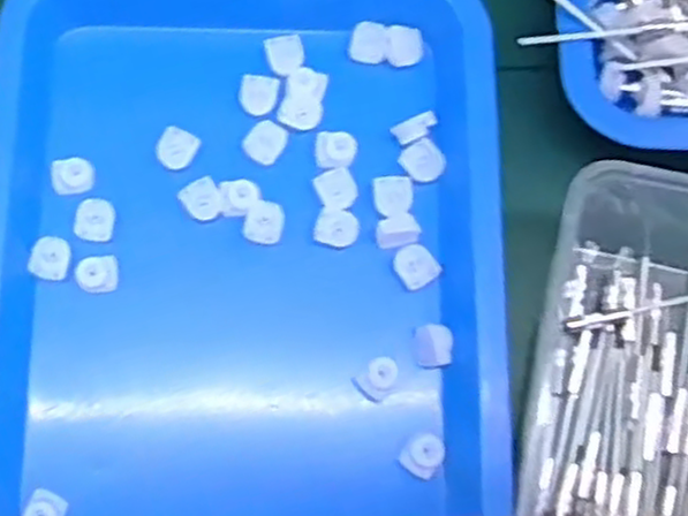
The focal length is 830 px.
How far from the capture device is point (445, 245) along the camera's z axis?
1.268 feet

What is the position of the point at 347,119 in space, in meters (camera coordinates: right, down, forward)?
(0.001, -0.065, 0.393)

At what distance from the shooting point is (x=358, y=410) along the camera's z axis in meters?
0.375

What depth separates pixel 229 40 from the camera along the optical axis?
0.391m

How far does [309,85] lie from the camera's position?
0.395 m

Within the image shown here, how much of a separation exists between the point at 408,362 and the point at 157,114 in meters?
0.162

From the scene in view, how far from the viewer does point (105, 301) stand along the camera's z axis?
365 mm

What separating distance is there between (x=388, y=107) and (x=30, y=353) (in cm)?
20.0

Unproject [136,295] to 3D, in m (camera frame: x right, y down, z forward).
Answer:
(-0.094, 0.017, 0.369)

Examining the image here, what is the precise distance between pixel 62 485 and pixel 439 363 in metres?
0.171

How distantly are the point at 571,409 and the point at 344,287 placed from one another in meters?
0.111

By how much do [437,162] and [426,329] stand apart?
0.079 m

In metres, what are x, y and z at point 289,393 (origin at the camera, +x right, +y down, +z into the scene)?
(-0.025, 0.062, 0.376)

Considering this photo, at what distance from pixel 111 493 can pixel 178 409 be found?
47 millimetres

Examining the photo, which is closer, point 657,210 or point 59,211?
point 59,211

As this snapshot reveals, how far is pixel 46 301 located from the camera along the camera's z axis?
357 millimetres

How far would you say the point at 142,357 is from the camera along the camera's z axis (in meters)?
0.366

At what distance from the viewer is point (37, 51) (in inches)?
14.42

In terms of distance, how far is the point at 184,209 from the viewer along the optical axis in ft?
1.229
